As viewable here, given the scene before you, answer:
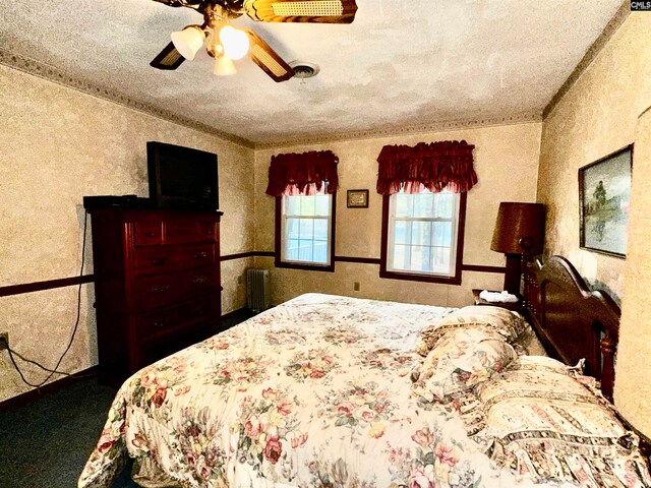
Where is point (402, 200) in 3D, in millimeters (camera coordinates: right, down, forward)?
(974, -549, 3918)

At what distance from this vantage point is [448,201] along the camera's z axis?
371 centimetres

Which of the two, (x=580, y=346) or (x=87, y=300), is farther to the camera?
(x=87, y=300)

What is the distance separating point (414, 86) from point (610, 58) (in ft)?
4.09

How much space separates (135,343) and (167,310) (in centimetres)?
35

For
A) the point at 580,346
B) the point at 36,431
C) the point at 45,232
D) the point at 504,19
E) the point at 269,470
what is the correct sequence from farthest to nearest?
the point at 45,232 > the point at 36,431 > the point at 504,19 > the point at 580,346 > the point at 269,470

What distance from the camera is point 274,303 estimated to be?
15.2 ft

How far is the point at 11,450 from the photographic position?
6.00 ft

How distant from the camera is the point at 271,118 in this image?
344 cm

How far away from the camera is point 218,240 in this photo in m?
3.33

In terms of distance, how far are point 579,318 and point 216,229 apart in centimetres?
303

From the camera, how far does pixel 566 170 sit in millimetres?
2355

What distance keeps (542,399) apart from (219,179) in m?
3.89

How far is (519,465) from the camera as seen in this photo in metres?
0.93

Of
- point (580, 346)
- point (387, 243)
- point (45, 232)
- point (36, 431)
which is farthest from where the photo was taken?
point (387, 243)

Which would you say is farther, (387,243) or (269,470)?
(387,243)

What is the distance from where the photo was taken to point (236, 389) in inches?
53.1

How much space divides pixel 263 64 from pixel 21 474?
8.60 ft

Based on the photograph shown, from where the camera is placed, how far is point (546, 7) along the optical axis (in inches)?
62.9

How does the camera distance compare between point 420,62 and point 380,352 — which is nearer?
point 380,352

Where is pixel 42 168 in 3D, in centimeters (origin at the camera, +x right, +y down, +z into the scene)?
(-219, -59, 238)

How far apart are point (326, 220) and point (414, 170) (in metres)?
1.37

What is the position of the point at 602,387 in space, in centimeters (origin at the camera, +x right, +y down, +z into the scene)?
(106, 55, 118)
